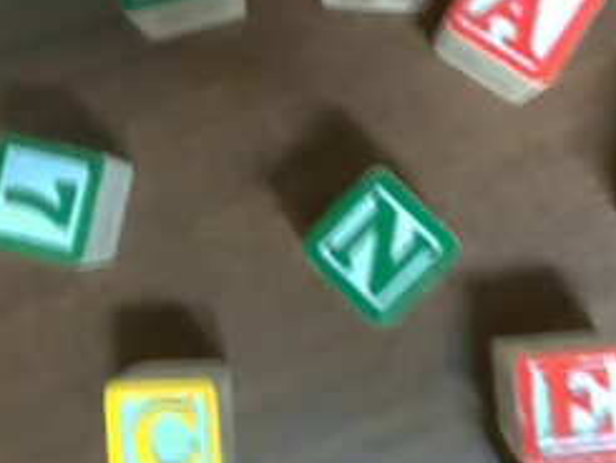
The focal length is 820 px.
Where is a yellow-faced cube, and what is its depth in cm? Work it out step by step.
Location: (169, 446)
Edges: (109, 432), (227, 432)
Apparent size = 227 - 109 = 118 px
Physical size: about 3.1 cm
Depth = focal length * physical size / apparent size = 820 * 3.1 / 118 = 21.5 cm
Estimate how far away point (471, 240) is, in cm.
23.2
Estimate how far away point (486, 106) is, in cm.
23.0
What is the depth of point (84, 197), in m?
0.21
